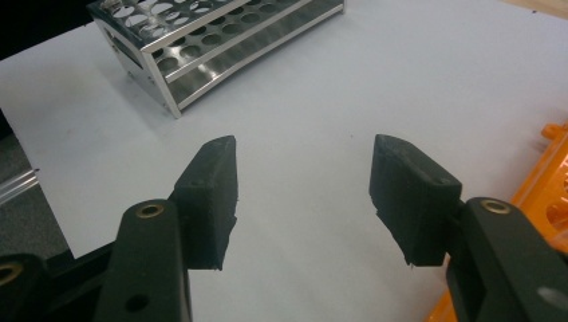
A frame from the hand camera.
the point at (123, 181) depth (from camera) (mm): 229
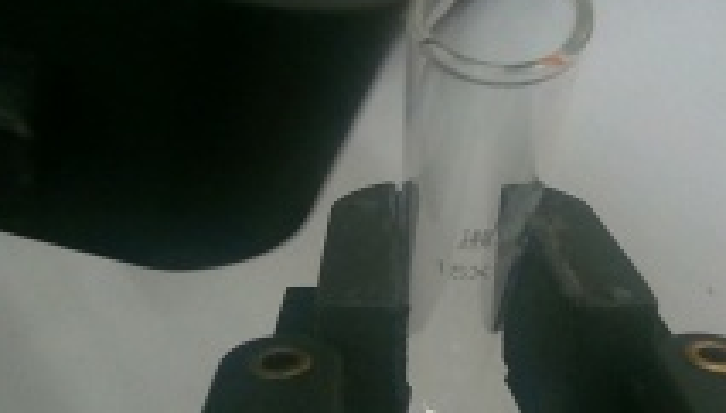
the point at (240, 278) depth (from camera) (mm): 203
